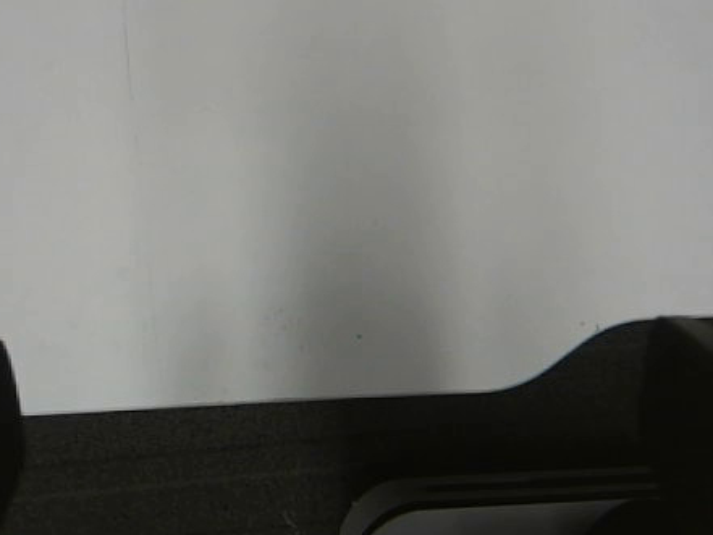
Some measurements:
Q1. Is the point at (599, 408) nearer to the point the photo was taken from than the point at (324, 54)?
(a) No
(b) Yes
A1. (a)

Q2. Is the point at (356, 315) nearer to the point the photo was taken from than the point at (581, 490)?
(a) Yes
(b) No
A2. (a)

Q3. In the actual world, the point at (692, 306) is how far from the point at (251, 149)?
(a) 34.2 centimeters
(b) 17.8 centimeters
A3. (b)

